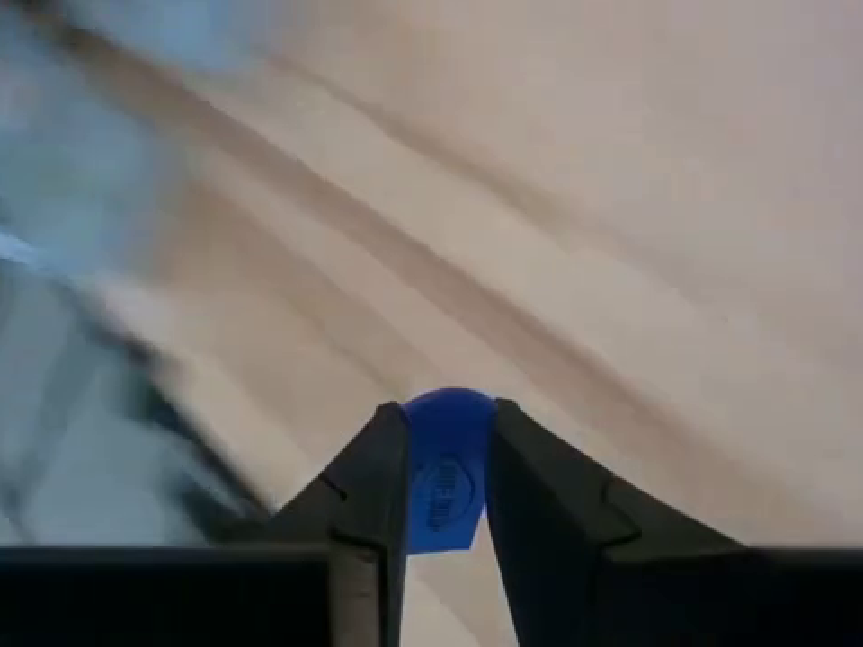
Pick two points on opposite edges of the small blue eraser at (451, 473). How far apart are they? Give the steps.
Real span ≈ 2.9 cm
Opposite edges: (449, 388), (453, 550)
Span in the image = √((453 − 449)² + (550 − 388)²) = 162 px
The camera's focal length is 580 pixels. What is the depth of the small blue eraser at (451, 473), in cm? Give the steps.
Depth = focal length × real span / span in the image = 580 × 2.9 / 162 = 10.4 cm
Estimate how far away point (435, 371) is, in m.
0.29
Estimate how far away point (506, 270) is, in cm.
26.8
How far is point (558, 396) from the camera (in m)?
0.25
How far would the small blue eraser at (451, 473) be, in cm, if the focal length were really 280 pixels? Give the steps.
Depth = focal length × real span / span in the image = 280 × 2.9 / 162 = 5.0 cm
